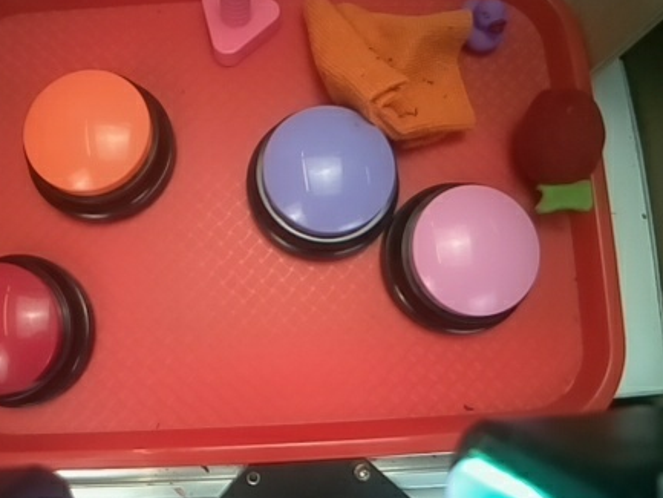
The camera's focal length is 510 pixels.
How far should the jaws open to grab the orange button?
Approx. 7.3 cm

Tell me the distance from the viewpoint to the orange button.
Approx. 27.3 cm

